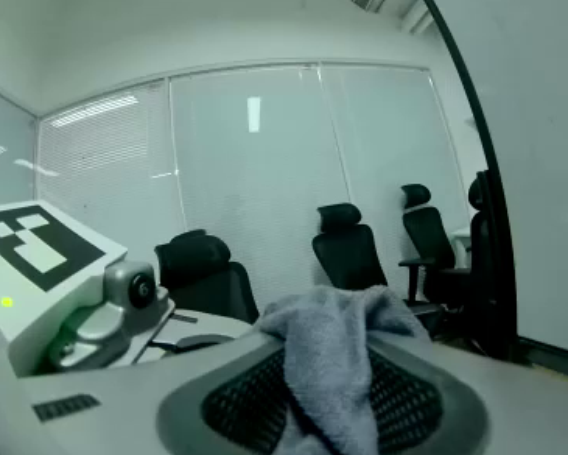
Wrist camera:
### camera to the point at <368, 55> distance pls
The depth is 1647 mm.

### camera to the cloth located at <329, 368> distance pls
The depth is 78 mm.

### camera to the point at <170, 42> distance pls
The depth is 1498 mm.

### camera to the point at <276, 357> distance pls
The depth is 82 mm.

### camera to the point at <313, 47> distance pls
The depth is 1601 mm.

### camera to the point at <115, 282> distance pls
The depth is 102 mm.

